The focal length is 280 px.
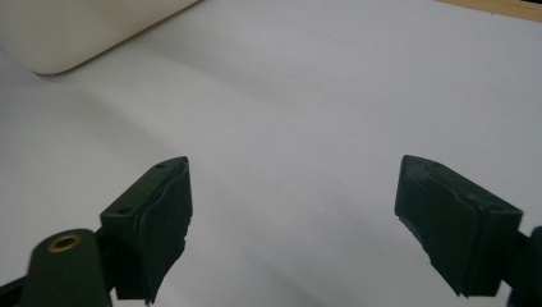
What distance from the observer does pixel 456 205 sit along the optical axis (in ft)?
0.23

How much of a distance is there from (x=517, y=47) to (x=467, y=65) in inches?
2.41

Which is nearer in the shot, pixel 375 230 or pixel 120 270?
pixel 120 270

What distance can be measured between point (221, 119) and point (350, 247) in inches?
5.38

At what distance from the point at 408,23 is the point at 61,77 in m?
0.37

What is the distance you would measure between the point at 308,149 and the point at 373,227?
0.07 metres

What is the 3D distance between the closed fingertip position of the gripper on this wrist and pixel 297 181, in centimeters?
7.6

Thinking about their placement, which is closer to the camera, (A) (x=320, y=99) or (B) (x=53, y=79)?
(A) (x=320, y=99)

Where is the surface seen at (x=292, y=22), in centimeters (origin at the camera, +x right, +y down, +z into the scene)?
(2.5, -15.0, 31.8)

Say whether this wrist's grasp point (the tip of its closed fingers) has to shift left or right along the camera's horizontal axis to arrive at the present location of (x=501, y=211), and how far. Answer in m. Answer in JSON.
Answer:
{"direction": "right", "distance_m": 0.043}

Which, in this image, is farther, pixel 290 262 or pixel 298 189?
pixel 298 189

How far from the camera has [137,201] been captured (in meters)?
0.06

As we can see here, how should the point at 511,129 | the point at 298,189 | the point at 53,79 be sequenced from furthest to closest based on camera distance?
the point at 53,79 → the point at 511,129 → the point at 298,189

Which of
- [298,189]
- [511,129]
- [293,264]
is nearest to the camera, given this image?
[293,264]

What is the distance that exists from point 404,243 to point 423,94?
137 millimetres

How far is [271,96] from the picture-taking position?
0.24 metres

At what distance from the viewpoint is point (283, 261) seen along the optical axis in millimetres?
156

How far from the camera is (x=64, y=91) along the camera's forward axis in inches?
10.28

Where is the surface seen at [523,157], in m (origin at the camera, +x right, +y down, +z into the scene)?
(0.173, 0.003, 0.189)

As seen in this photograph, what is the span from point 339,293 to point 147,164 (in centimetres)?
15.3

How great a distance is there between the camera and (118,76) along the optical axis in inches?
10.70

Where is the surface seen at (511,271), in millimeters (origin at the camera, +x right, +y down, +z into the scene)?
(55, 27, 63)

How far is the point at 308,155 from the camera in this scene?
0.20 m

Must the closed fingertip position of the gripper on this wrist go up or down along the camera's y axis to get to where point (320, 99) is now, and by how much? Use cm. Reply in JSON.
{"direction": "up", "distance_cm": 5.2}

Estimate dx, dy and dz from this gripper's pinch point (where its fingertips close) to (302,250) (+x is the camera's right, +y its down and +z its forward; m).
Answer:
(0.009, 0.049, 0.047)

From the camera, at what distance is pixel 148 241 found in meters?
0.06

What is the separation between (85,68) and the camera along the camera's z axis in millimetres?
283
